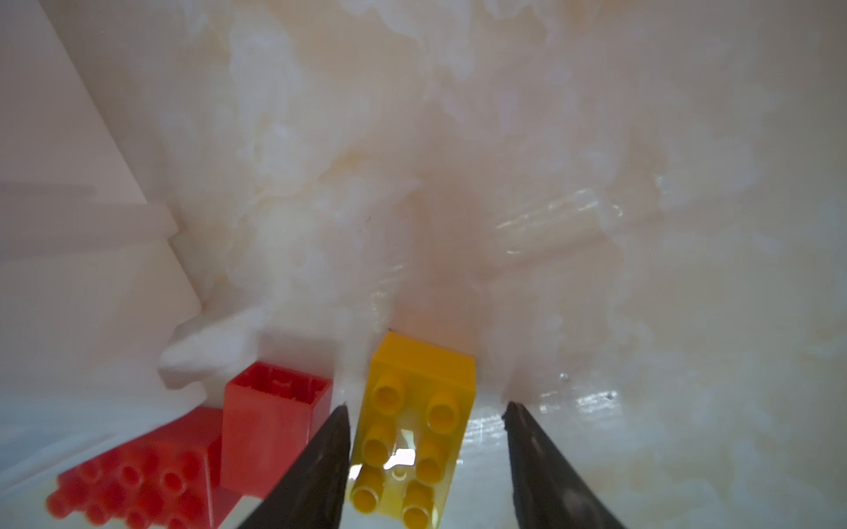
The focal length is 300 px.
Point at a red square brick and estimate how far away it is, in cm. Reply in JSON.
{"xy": [270, 435], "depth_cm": 9.8}
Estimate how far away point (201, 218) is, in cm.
10.6
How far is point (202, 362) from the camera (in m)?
0.115
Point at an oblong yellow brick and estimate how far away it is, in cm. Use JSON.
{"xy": [415, 430], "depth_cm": 8.7}
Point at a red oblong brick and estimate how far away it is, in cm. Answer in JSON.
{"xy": [137, 481], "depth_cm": 10.1}
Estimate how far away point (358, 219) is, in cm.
10.0
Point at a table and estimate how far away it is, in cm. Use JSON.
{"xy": [457, 184], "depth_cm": 9.4}
